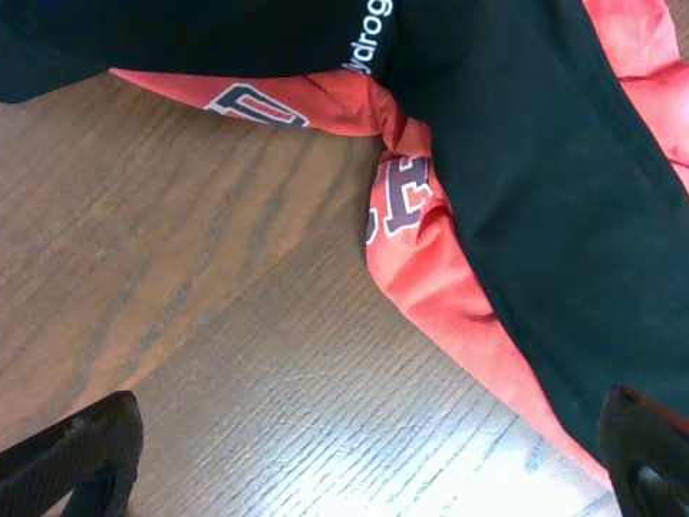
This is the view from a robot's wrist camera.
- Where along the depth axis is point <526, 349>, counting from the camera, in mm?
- Approx. 235 mm.
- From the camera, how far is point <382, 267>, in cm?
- Approx. 24.1 cm.
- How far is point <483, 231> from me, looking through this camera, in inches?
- Approx. 8.9 in.
